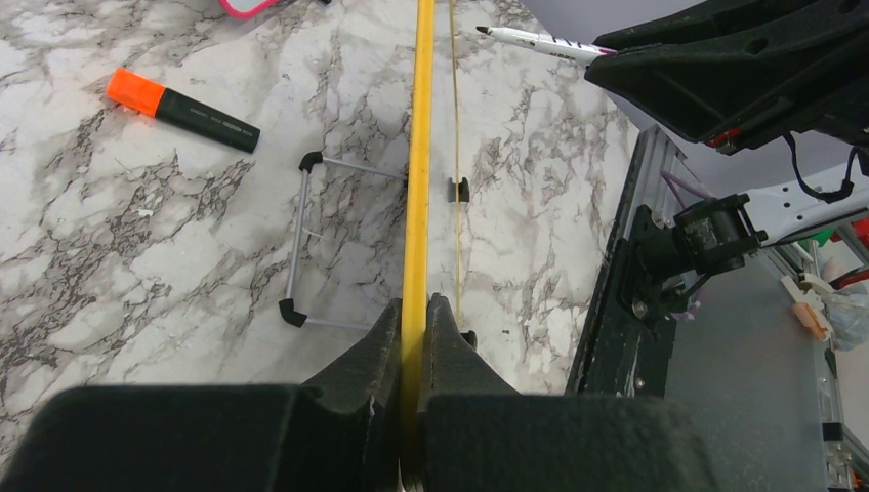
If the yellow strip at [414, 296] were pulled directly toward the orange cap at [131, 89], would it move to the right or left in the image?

Left.

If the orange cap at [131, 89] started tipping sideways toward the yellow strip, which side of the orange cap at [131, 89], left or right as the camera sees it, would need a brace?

Right.

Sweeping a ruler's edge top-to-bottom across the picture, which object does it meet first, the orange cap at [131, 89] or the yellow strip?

The orange cap.

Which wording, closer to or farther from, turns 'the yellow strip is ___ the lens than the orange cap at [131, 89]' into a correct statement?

Closer to.

